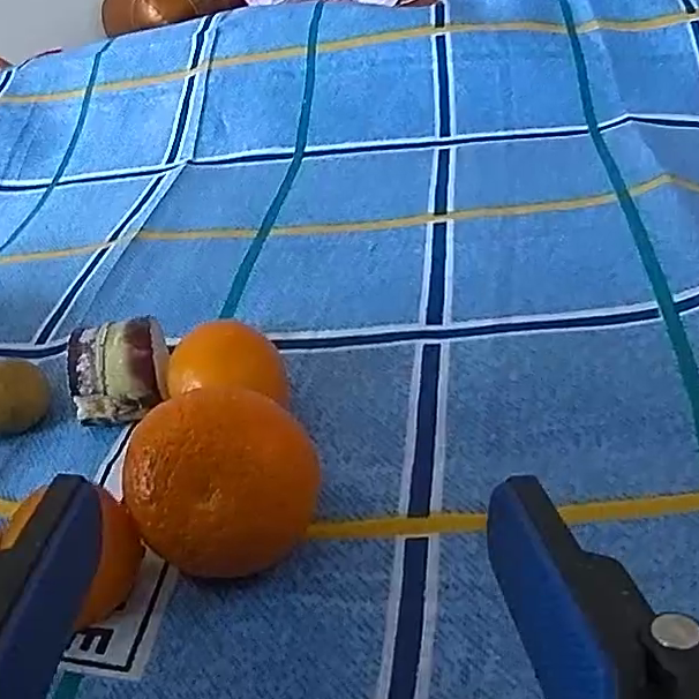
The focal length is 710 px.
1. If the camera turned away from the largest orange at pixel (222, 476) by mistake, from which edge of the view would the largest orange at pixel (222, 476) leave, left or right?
left
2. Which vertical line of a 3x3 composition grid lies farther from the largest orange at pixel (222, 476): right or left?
right
